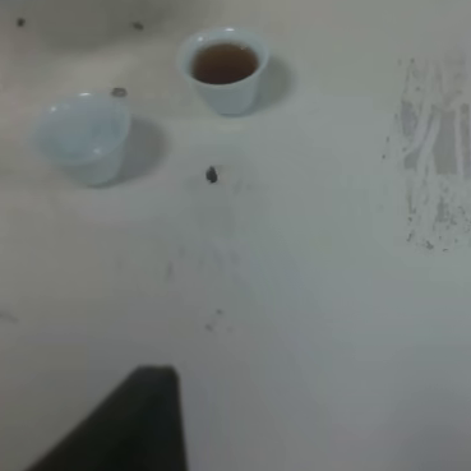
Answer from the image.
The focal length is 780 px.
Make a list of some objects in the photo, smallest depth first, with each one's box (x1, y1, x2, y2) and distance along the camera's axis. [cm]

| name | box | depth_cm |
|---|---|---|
| small white cup | [33, 92, 131, 186] | 47.9 |
| small white cup | [176, 27, 269, 116] | 50.3 |

